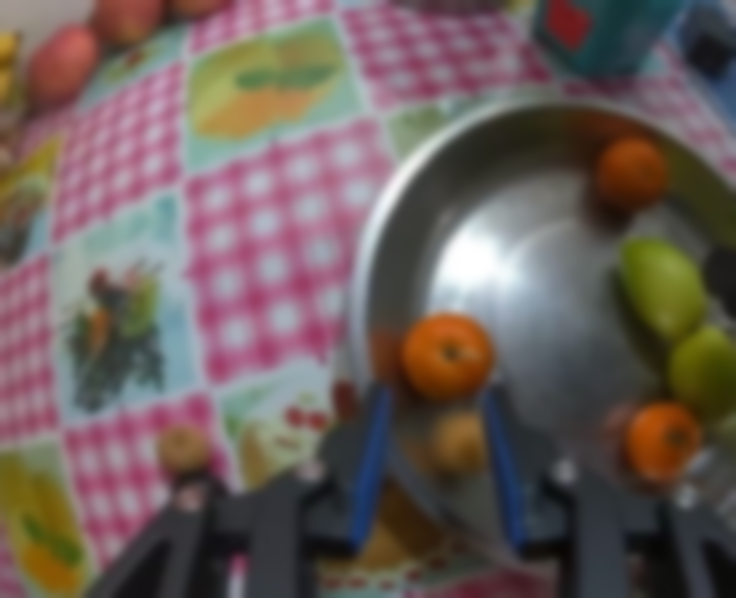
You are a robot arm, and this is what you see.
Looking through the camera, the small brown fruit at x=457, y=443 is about 16.1 cm away.
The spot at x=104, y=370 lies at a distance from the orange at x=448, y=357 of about 19.3 cm.
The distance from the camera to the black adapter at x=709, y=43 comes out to 18.7 cm.
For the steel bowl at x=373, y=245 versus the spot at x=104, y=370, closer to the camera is the steel bowl at x=373, y=245.
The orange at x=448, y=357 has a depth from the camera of 15.3 cm.
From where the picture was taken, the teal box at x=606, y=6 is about 15.7 cm away.
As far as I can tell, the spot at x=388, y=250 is 16.9 cm from the camera.
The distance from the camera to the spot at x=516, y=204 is 19.6 cm.
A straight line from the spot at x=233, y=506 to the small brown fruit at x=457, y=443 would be 11.2 cm long.
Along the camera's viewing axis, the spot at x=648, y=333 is 17.1 cm out.
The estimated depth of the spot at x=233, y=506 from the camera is 7.2 cm.
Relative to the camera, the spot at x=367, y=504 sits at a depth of 7.3 cm.
